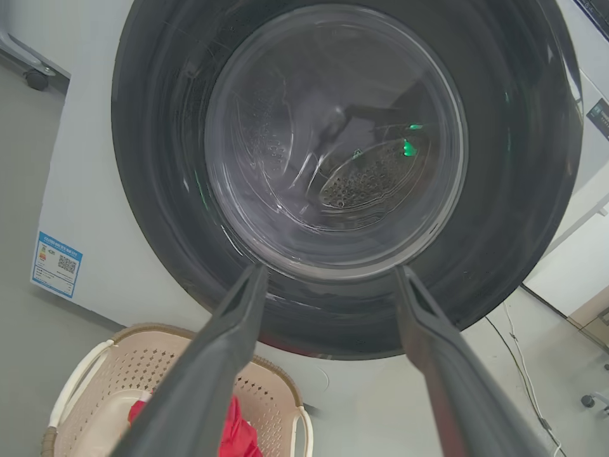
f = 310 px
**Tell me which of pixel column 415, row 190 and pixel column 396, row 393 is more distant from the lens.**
My answer is pixel column 396, row 393.

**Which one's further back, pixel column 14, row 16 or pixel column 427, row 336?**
Looks like pixel column 14, row 16.

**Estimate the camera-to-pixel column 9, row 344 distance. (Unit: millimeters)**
It's 435 millimeters away.

